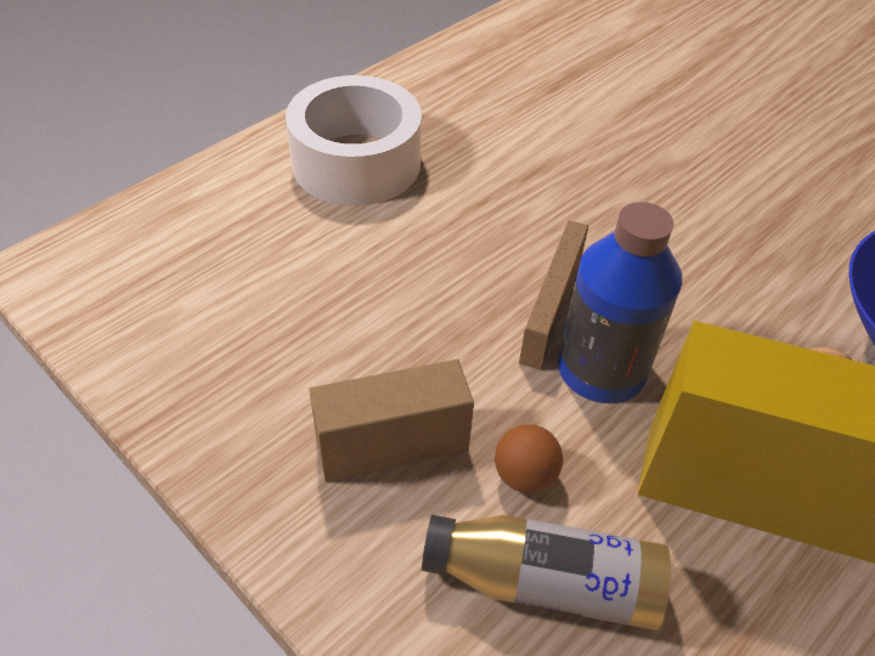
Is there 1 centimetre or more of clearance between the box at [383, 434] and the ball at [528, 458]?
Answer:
yes
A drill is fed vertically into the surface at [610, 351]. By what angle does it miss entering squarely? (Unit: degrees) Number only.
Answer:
90
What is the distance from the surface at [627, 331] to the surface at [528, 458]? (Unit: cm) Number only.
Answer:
9
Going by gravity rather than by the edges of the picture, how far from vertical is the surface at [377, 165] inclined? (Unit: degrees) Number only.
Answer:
0
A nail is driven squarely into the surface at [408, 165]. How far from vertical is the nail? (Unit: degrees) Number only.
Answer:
90
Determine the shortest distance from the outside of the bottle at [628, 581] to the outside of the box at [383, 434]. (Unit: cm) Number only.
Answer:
5
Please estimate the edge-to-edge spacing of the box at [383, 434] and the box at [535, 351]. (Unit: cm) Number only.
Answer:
6
